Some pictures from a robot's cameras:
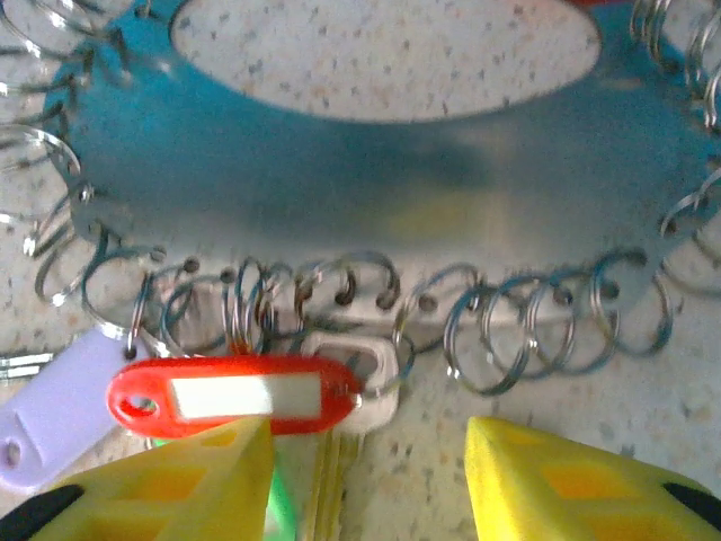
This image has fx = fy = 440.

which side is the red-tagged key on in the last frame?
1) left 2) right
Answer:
1
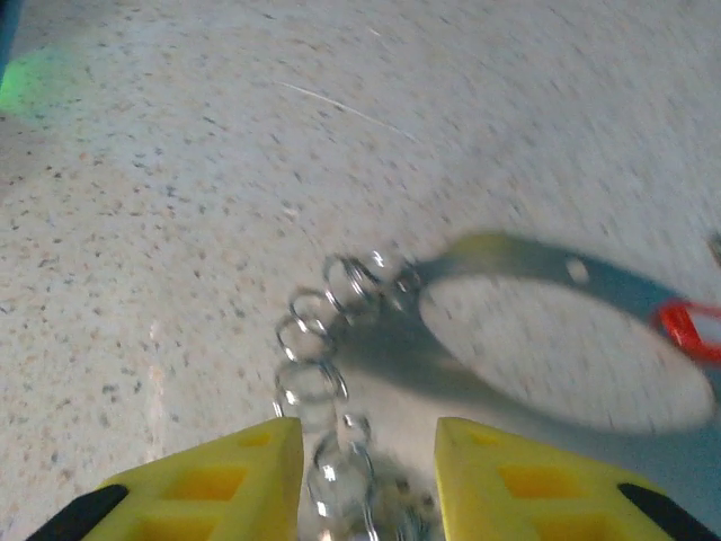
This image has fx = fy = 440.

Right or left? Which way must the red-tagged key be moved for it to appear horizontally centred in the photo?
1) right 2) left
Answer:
2
